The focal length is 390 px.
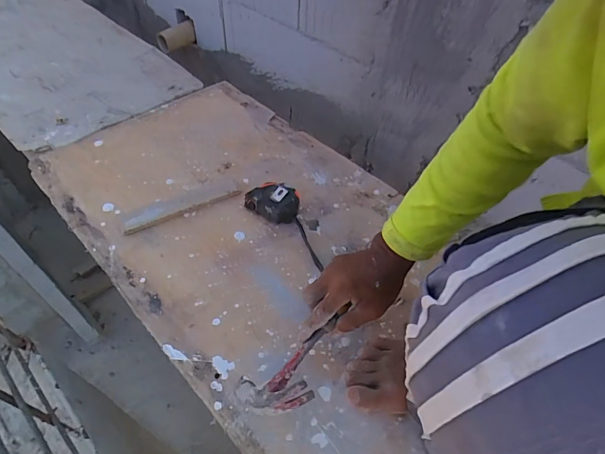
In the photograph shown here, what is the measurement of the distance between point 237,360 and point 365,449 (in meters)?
0.19

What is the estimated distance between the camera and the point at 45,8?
4.049ft

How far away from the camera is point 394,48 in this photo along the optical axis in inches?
29.92

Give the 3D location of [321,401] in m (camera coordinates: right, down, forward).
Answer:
(0.022, 0.220, 0.497)

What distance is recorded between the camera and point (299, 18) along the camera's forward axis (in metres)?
0.90

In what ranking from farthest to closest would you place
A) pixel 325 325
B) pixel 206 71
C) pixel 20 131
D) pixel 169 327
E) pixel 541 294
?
pixel 206 71, pixel 20 131, pixel 169 327, pixel 325 325, pixel 541 294

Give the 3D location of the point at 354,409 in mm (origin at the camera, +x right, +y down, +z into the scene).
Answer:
(63, 226, 493)

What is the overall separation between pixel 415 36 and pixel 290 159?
31.0 cm

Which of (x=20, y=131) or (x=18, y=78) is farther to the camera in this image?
(x=18, y=78)

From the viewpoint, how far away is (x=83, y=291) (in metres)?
2.51

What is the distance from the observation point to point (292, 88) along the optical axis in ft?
3.50

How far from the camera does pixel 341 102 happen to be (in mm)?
956

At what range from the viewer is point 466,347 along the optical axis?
0.16m

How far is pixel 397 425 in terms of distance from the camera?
489mm

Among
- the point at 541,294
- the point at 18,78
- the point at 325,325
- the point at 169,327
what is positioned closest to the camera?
the point at 541,294

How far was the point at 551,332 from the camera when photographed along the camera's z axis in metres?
0.14

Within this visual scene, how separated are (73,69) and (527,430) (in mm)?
1184

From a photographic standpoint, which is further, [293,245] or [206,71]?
[206,71]

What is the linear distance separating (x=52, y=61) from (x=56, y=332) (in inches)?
72.18

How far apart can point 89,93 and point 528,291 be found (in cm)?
102.8

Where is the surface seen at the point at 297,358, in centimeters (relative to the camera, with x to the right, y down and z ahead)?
(-0.7, 15.1, 45.1)

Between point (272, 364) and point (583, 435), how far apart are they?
422mm

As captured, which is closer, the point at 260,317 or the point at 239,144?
the point at 260,317
